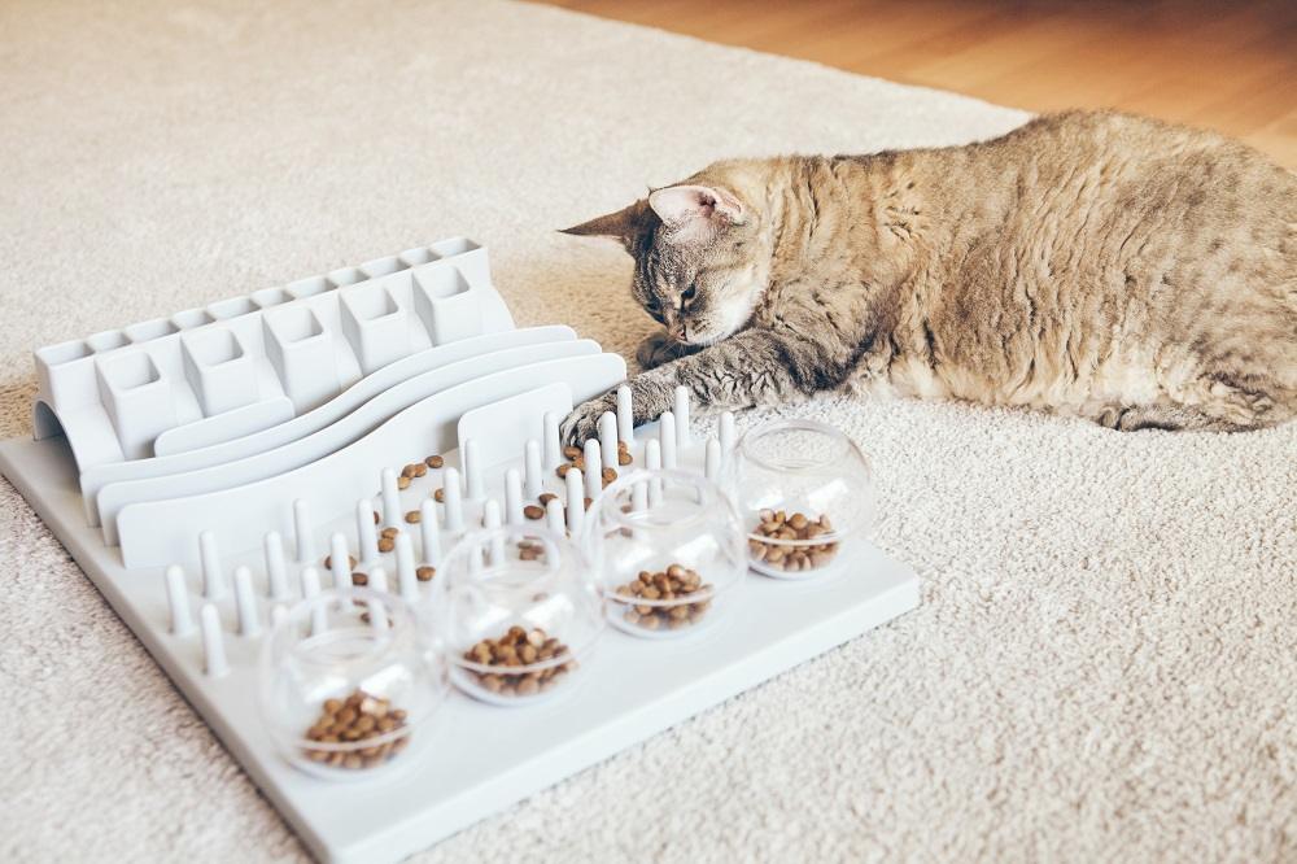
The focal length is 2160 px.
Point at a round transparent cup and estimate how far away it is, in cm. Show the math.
Location: (350, 684)
Opposite edges: (348, 779), (353, 588)
Size in pixels = √((353 - 348)² + (779 - 588)²) = 191 px
True size ≈ 8.0 cm
Distance from the camera = focal length · true size / size in pixels = 2160 · 8.0 / 191 = 90.5 cm
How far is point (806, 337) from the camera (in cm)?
115.6
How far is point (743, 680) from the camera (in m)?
0.950
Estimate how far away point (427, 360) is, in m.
1.091
